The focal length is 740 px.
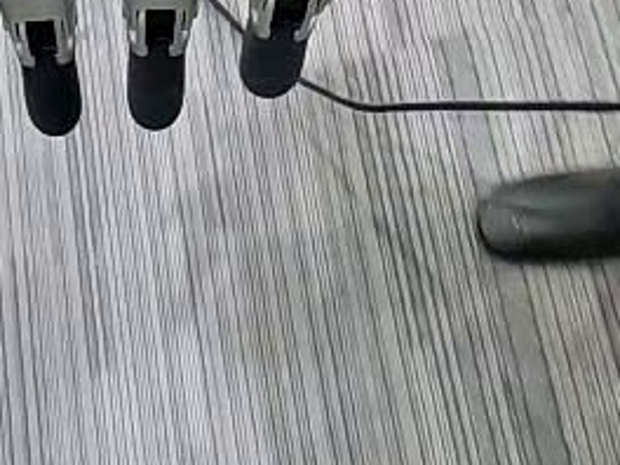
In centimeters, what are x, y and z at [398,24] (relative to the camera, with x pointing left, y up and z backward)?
(-6.9, 17.3, -65.6)

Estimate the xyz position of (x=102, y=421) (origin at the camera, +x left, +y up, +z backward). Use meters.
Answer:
(0.169, -0.158, -0.592)

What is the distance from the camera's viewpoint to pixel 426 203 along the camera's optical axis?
0.641m

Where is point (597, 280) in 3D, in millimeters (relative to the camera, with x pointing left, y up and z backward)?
(-208, -36, -643)

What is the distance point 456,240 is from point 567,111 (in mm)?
130

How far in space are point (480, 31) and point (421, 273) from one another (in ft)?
0.668

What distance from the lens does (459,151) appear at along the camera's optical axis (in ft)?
2.124

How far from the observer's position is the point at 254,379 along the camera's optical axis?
609mm

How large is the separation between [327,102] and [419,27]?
0.096 metres

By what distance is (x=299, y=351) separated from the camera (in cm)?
61.5

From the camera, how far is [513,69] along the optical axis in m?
0.656

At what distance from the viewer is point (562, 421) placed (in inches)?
24.65

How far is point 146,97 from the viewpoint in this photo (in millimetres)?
165

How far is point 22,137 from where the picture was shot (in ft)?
2.037

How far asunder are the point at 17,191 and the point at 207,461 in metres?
0.282

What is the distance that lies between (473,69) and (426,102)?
47 mm

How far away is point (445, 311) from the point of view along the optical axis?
63.0cm

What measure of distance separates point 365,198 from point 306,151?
6.1 cm
